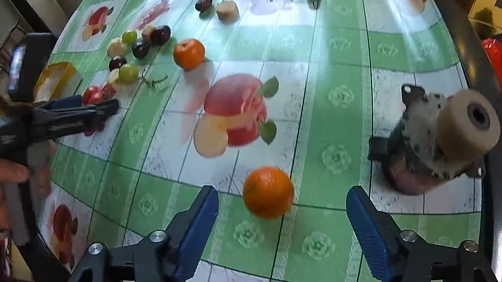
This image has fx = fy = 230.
Looking from the camera, where would a wedge on the tomato near (93, 89) stop it from drifting sideways into the orange near (267, 186), left or right? right
Should the operator aim the camera further right or left to push the small dark fruit near (119, 60) out of the frame sooner? right
Suppose a depth sensor's output is colored so far things are bright and near things are dark. Which of the orange near (267, 186) or the small dark fruit near (119, 60) shows up brighter? the small dark fruit
Putting the orange near (267, 186) and the tomato near (93, 89) in a lunchbox without changing their sideways order in the image, on which side does the tomato near (93, 89) end up: right or left? left
Cutting a taut straight cable from the camera to each object, which object, the small dark fruit near (119, 60) or the orange near (267, 186), gets the longer cable? the small dark fruit
